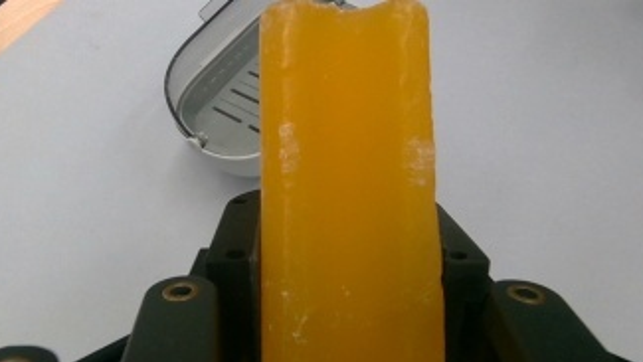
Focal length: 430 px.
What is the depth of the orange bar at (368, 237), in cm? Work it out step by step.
Physical size ≈ 3.2 cm
Endpoints: (262, 237), (438, 237)
Size in pixels = 438 - 262 = 176 px
Depth = focal length × physical size / size in pixels = 430 × 3.2 / 176 = 7.8 cm
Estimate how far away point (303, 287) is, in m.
0.076
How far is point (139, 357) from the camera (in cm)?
6.1
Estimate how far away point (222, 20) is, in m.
0.240
